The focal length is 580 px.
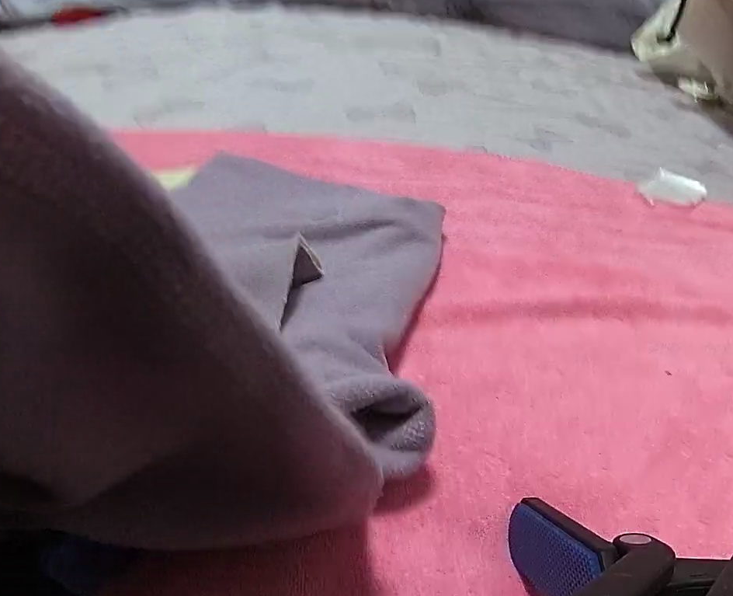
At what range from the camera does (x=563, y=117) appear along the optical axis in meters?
0.493

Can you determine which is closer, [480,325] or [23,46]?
[480,325]

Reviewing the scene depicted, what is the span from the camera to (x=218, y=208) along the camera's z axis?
28.1cm

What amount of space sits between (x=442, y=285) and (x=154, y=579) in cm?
16.8

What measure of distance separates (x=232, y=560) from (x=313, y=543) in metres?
0.022

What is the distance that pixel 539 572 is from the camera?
4.53 inches

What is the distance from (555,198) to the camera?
346 mm

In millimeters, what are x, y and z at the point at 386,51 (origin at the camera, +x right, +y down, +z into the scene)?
(27, -291, 644)

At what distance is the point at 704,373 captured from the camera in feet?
0.697

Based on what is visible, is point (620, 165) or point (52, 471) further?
point (620, 165)

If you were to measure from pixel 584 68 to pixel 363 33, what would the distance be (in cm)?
29.1

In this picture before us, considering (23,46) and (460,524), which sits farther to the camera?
(23,46)

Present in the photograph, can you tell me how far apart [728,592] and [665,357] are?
0.172 meters

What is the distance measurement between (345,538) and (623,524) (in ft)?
0.266

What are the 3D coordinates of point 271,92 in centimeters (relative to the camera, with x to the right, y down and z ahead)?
(-8.2, -18.6, 49.6)

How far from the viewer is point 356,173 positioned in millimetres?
351

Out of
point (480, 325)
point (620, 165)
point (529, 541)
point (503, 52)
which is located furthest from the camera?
point (503, 52)

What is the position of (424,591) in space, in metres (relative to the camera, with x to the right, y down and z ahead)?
(0.015, 0.072, 0.131)

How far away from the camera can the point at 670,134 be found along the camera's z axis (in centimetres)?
50.2

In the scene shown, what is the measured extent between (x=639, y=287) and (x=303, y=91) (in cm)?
35.1

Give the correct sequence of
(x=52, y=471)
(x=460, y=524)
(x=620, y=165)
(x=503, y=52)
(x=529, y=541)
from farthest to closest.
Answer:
1. (x=503, y=52)
2. (x=620, y=165)
3. (x=460, y=524)
4. (x=529, y=541)
5. (x=52, y=471)

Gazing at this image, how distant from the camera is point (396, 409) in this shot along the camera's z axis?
0.162m

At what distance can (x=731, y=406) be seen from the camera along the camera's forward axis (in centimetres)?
19.5
